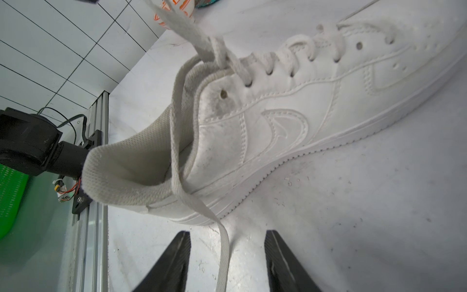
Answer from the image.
Prompt: Looking at this frame, how far are the fingertips from the white low-top sneaker?
Response: 7.1 cm

